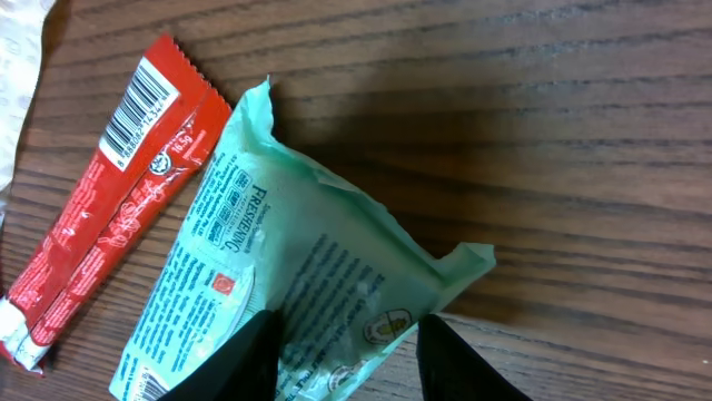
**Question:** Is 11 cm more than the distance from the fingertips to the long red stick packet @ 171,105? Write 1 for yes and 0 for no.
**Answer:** 1

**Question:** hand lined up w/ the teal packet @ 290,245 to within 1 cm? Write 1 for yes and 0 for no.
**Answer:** 0

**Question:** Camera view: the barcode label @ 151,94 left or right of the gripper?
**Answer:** Left

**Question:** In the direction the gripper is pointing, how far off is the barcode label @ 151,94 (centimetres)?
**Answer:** 3.9 cm

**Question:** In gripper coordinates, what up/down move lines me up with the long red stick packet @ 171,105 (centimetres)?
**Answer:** Up by 5.2 cm

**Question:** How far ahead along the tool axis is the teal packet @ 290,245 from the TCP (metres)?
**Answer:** 0.006 m

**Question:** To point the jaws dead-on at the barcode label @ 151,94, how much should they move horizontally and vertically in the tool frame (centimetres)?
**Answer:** Left by 6.0 cm; up by 5.5 cm

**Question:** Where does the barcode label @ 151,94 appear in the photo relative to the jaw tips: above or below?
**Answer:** Above

